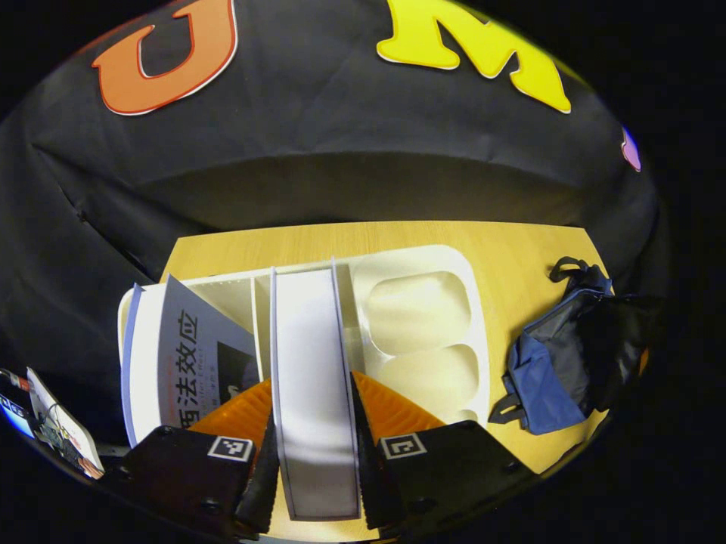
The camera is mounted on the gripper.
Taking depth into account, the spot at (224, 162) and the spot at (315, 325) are 340mm apart.
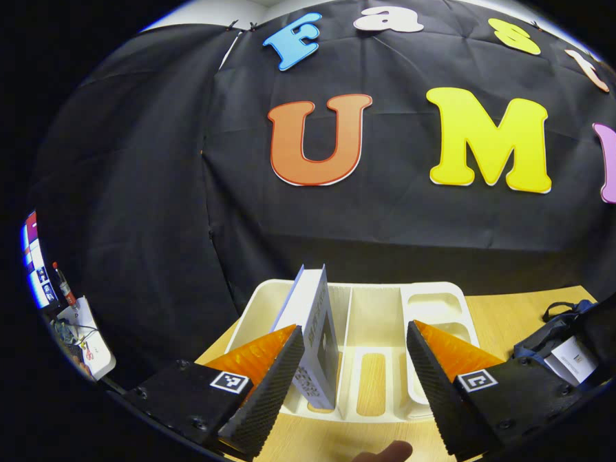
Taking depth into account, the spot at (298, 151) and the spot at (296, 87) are 238mm apart.
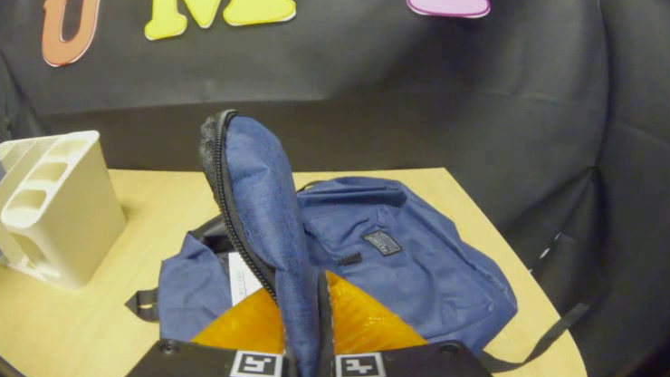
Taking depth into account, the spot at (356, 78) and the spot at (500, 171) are 389mm apart.
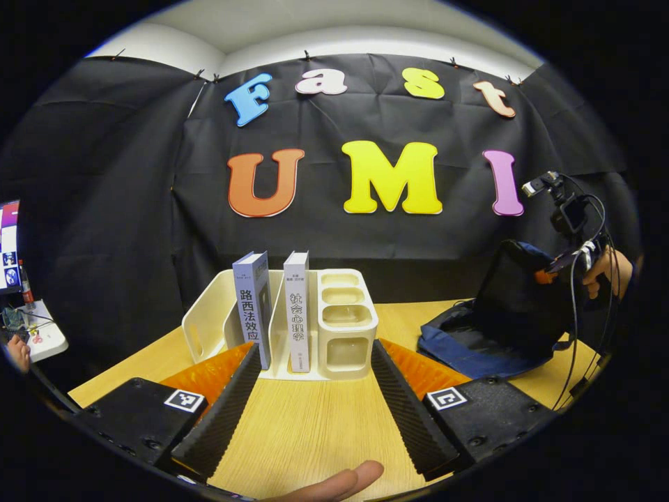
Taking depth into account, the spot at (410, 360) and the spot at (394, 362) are 10mm apart.
